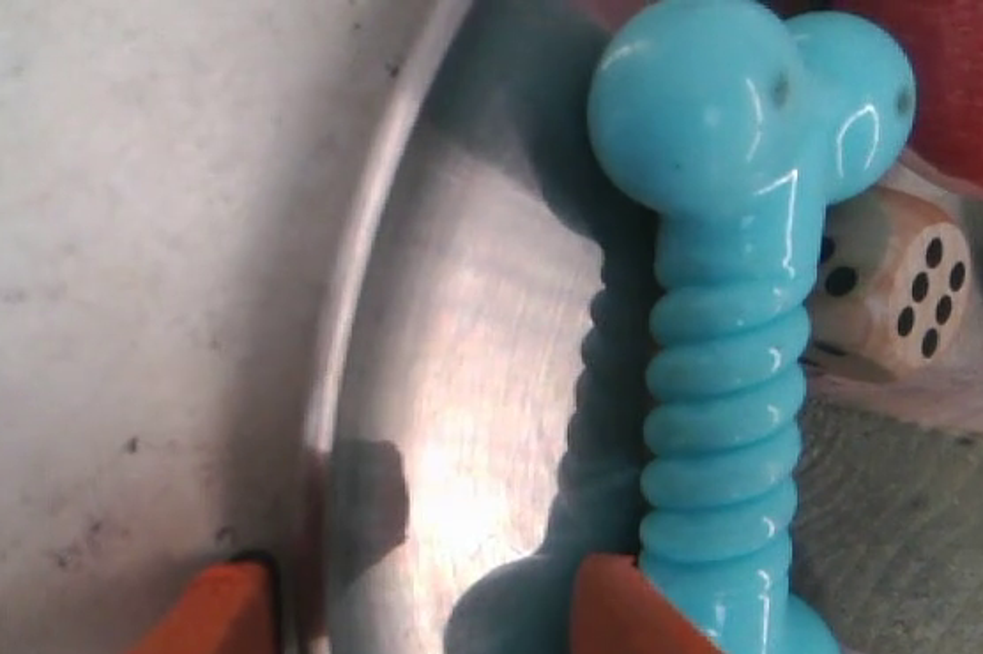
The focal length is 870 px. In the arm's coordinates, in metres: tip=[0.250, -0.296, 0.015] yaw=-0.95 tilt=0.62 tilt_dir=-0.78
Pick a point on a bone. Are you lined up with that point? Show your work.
Bone: at (718, 409)
Where the gripper would land if it went straight down: (379, 577)
Error right in the picture ≈ 0.052 m
Error up in the picture ≈ 0.022 m
Picture right, in the arm's axes = (cos(yaw), sin(yaw)) = (cos(-0.95), sin(-0.95)) = (0.582, -0.813)
Picture up, in the arm's axes = (-sin(yaw), cos(yaw)) = (0.813, 0.582)
Move = error right × picture right + error up × picture up = 0.052 × (0.582, -0.813) + 0.022 × (0.813, 0.582) = (0.048, -0.029) m
Target = tip + move = (0.250, -0.296) + (0.048, -0.029) = (0.298, -0.325) m
Length of the move = √(0.048² + (-0.029)²) = 0.056 m
Lined up (within 0.02 m)? 0.056 ≥ 0.02, so no
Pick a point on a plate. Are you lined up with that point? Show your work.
Plate: at (458, 352)
Where the gripper would land if it went straight down: (379, 577)
Error right in the picture ≈ 0.015 m
Error up in the picture ≈ 0.032 m
Picture right, in the arm's axes = (cos(yaw), sin(yaw)) = (cos(-0.95), sin(-0.95)) = (0.582, -0.813)
Picture up, in the arm's axes = (-sin(yaw), cos(yaw)) = (0.813, 0.582)
Move = error right × picture right + error up × picture up = 0.015 × (0.582, -0.813) + 0.032 × (0.813, 0.582) = (0.035, 0.006) m
Target = tip + move = (0.250, -0.296) + (0.035, 0.006) = (0.285, -0.290) m
Length of the move = √(0.035² + 0.006²) = 0.036 m
Lined up (within 0.02 m)? 0.036 ≥ 0.02, so no
